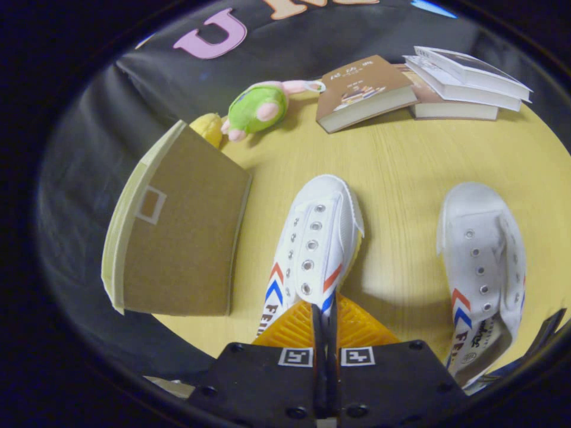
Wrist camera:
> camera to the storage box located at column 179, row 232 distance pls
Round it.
The depth is 21 cm.
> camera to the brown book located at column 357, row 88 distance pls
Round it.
The depth is 24 cm.
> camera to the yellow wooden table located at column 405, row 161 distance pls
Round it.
The depth is 21 cm.
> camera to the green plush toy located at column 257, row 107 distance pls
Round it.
The depth is 31 cm.
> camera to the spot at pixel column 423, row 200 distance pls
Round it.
The depth is 18 cm.
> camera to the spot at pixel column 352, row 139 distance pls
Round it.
The depth is 27 cm.
